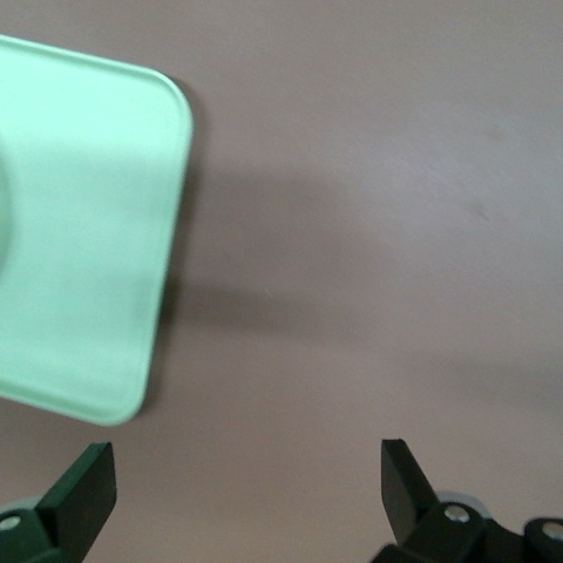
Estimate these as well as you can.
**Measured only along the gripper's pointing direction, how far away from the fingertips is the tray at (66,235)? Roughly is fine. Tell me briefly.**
7 inches forward.

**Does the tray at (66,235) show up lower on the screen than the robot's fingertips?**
No.

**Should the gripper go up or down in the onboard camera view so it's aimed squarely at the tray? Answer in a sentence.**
The gripper should go up.

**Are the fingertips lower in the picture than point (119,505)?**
No.

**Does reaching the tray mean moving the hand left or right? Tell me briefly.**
Looks like left.

